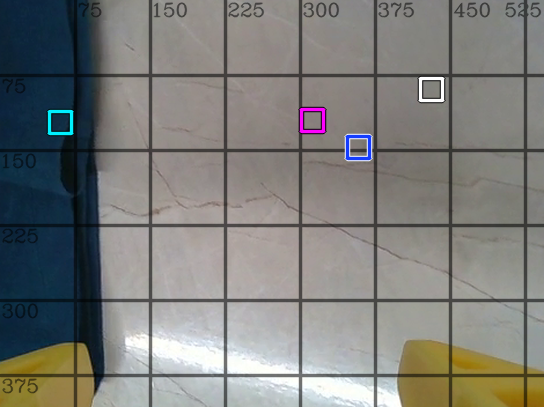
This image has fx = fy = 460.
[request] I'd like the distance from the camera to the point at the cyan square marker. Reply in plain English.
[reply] I'd say 0.162 m.
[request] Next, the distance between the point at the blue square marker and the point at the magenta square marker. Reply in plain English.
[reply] Approximately 0.017 m.
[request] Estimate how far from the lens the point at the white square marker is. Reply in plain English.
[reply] Maybe 0.136 m.
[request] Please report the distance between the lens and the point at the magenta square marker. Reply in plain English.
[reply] 0.146 m or so.
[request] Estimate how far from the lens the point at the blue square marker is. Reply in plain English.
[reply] About 0.143 m.
